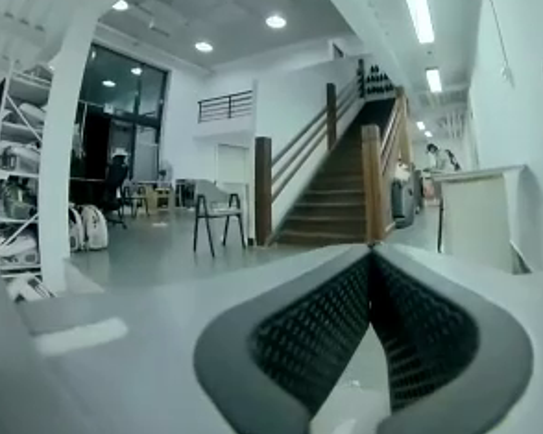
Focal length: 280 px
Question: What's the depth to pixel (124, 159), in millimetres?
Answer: It's about 4455mm away.

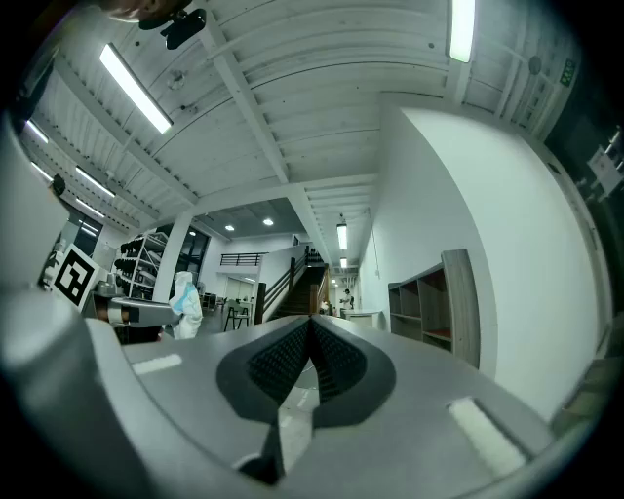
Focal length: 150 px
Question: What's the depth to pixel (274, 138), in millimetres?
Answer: It's about 1519mm away.

